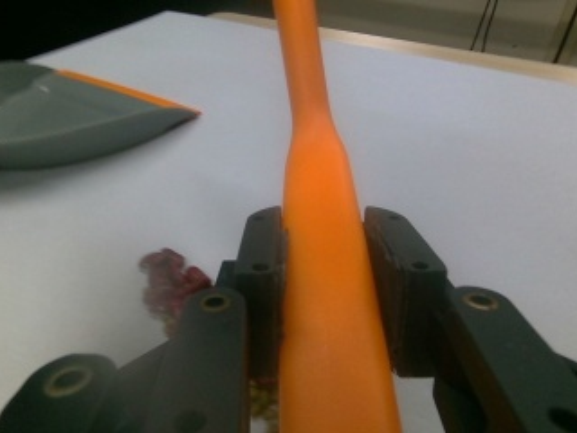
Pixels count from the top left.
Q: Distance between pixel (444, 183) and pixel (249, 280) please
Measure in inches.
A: ~7.2 inches.
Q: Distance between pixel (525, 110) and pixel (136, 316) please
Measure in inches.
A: ~11.6 inches.
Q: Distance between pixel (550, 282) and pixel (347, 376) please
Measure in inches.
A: ~5.8 inches.
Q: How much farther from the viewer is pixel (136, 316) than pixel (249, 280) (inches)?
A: ~3.6 inches.
